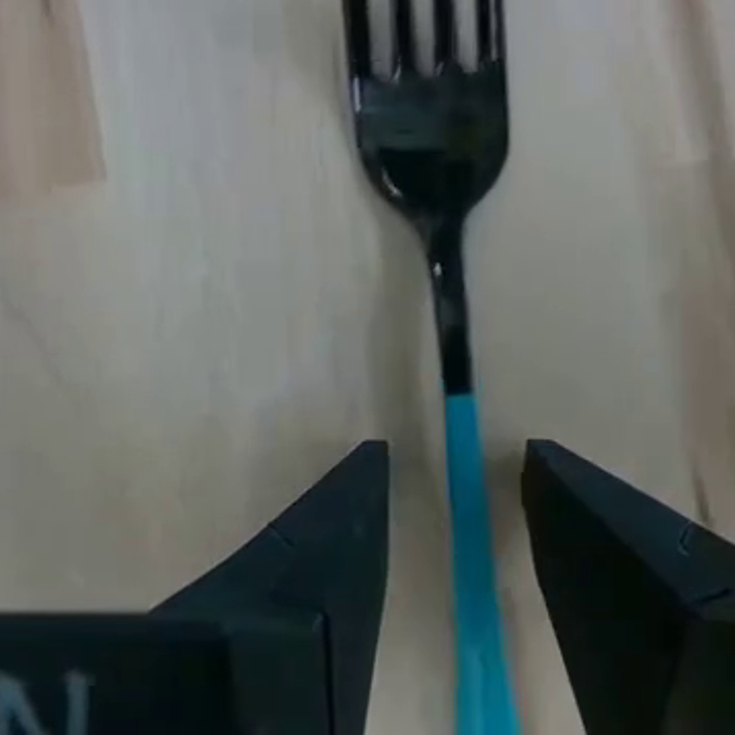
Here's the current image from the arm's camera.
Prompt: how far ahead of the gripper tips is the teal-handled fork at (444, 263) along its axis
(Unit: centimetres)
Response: 1.4cm

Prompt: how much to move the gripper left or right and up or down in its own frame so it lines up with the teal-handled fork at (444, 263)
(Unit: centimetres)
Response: left 0.5cm / up 3.2cm

